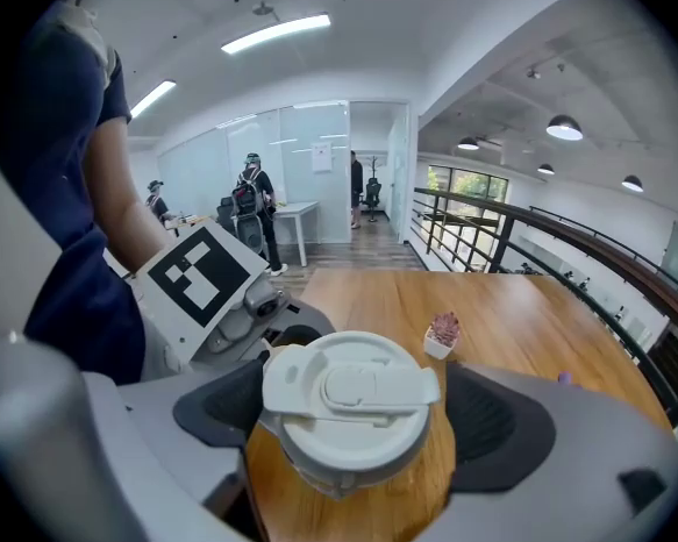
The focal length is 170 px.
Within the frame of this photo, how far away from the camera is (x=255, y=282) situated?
0.137 m

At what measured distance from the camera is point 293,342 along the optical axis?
159 millimetres

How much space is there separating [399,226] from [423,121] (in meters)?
1.747

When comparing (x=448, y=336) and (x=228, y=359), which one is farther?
(x=448, y=336)

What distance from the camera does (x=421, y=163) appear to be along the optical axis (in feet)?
12.164

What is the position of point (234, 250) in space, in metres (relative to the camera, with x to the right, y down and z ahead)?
(-0.085, -0.017, 0.132)

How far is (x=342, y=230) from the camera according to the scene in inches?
116.17

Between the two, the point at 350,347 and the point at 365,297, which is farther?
the point at 365,297

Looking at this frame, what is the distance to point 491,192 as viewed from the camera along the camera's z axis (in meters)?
3.523

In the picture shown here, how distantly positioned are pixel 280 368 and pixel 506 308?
0.543m

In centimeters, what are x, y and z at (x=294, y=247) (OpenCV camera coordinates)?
(-74.5, -40.3, 291.7)

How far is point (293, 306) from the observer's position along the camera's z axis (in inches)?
6.29

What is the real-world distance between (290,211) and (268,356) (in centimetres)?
216.4

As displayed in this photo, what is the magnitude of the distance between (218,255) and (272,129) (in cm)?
322.9

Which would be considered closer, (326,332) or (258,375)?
(258,375)

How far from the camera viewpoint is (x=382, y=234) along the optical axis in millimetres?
3368

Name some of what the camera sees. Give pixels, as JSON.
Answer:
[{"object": "lid", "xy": [348, 390]}]

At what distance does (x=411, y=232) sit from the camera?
286.6cm
